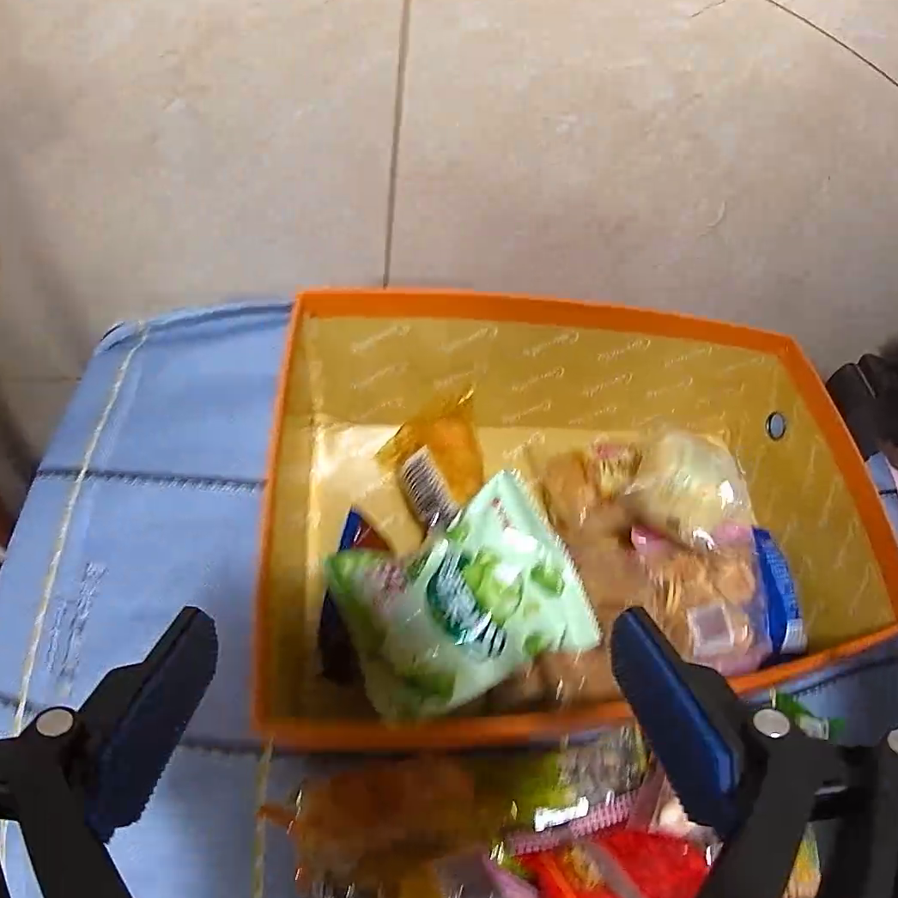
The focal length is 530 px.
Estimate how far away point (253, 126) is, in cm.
26.9
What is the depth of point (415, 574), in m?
0.222
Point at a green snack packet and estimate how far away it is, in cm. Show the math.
Location: (440, 625)
Edges: (354, 644), (565, 551)
Span in pixels = sqrt((565 - 354)^2 + (644 - 551)^2) = 231 px
Real span: about 10.2 cm
Depth = focal length * real span / span in pixels = 530 * 10.2 / 231 = 23.4 cm
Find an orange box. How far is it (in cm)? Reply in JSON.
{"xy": [559, 373], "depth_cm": 32.7}
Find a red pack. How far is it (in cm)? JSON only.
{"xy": [616, 892], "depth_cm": 15.7}
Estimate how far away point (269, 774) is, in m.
0.234
